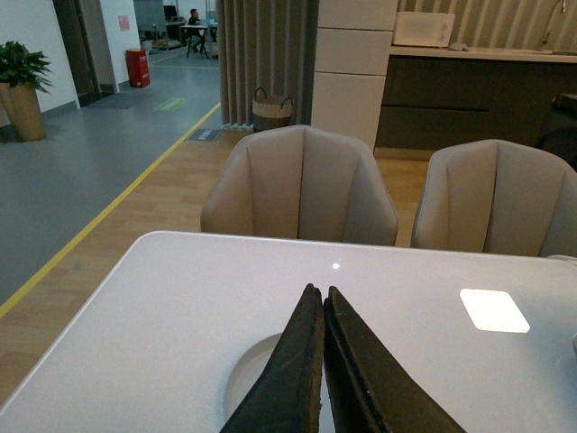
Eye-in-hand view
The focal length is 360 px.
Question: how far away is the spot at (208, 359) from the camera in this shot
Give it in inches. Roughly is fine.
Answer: Approx. 20 in

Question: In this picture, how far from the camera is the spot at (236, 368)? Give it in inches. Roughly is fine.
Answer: Approx. 19 in

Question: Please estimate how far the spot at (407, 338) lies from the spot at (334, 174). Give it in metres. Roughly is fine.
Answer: Approx. 0.45 m

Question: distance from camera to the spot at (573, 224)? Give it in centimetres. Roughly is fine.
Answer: Approx. 84 cm

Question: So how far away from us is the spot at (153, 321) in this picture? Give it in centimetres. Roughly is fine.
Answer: Approx. 57 cm

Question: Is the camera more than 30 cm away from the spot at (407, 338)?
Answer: Yes

